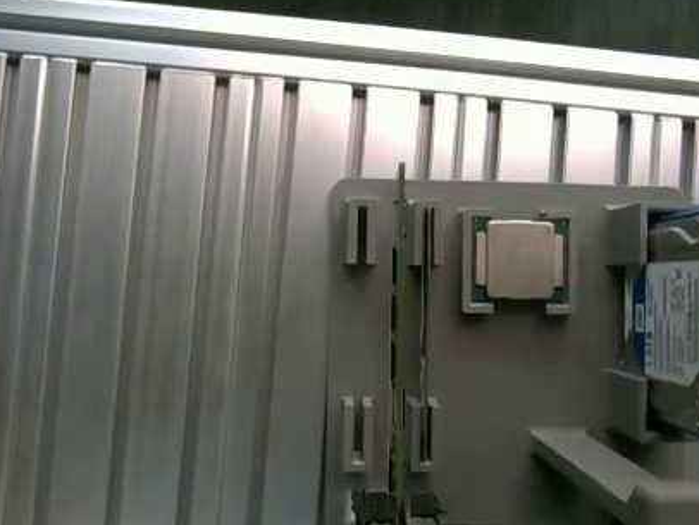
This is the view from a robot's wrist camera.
the gray holder tray at (503, 408) distance from viewpoint: 384 millimeters.
the ram at (403, 338) depth value: 380 millimeters.
point (250, 90) depth from viewpoint: 393 millimeters.
sensor-to-processor chip at (524, 260) distance: 373 millimeters.
estimated depth of point (0, 396): 382 millimeters.
point (414, 260) distance from viewpoint: 362 millimeters.
